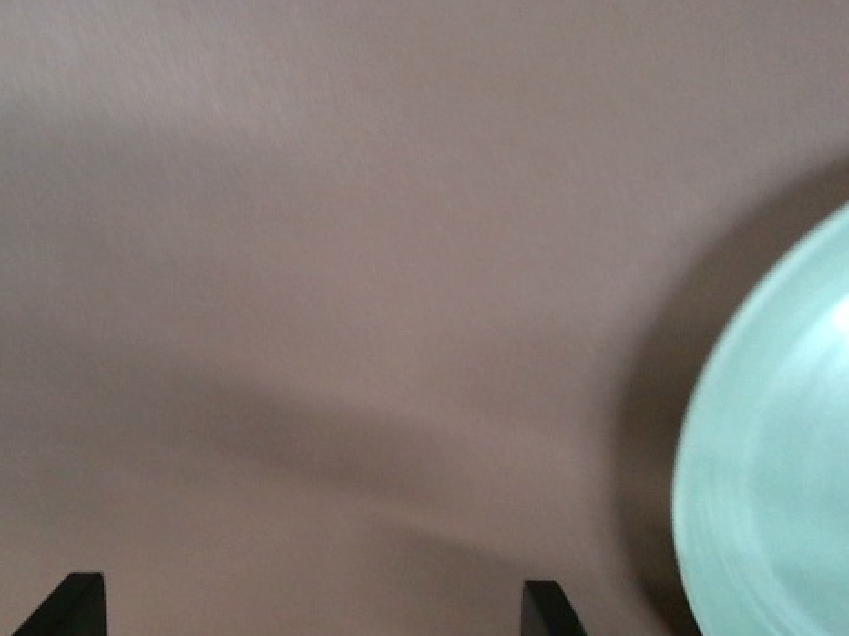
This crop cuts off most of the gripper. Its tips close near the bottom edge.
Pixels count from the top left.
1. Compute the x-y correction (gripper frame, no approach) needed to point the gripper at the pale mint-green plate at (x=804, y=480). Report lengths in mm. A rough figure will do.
145 right / 18 up
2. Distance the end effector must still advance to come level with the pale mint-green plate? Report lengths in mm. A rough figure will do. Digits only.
50
